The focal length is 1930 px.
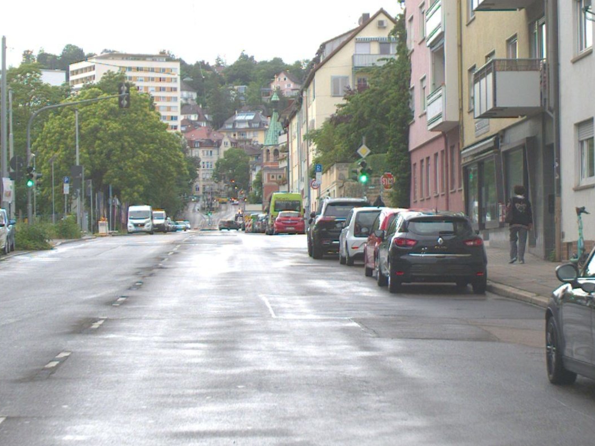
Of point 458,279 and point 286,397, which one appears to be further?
point 458,279

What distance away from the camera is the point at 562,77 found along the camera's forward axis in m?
44.8

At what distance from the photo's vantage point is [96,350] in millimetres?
19344

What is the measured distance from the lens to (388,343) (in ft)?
67.7

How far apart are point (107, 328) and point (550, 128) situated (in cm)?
2619

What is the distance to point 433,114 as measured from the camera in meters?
75.1

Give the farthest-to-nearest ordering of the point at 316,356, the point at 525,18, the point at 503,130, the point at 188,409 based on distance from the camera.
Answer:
the point at 503,130
the point at 525,18
the point at 316,356
the point at 188,409

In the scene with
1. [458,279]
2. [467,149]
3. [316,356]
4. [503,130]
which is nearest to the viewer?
[316,356]

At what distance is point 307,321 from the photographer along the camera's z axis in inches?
964

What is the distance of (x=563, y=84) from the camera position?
44828mm

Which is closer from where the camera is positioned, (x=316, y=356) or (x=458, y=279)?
(x=316, y=356)

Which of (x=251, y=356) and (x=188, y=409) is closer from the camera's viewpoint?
(x=188, y=409)

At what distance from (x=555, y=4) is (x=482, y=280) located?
45.8ft

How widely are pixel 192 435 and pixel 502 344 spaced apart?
8917 millimetres

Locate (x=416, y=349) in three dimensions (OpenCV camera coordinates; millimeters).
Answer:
(1209, 1275, 19590)

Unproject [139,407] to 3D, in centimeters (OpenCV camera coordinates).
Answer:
(-117, 136, 1430)

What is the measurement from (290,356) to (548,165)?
1158 inches

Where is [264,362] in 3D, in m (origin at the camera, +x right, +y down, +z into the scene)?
(-0.30, 1.29, 17.97)

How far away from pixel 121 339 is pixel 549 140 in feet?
90.3

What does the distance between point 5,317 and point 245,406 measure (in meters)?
12.0

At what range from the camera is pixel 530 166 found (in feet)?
168

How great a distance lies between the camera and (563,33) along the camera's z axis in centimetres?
4471

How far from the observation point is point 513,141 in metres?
53.7
